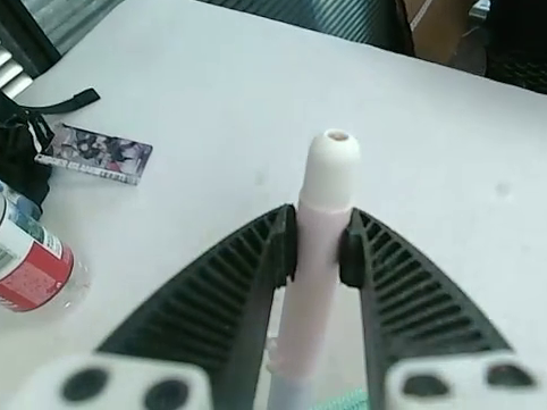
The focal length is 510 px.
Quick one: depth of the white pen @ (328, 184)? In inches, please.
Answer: 5.1 inches
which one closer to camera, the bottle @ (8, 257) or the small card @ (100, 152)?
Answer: the bottle
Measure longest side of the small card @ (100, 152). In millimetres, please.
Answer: 92 millimetres
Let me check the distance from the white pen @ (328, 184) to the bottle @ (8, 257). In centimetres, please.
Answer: 32.9 centimetres
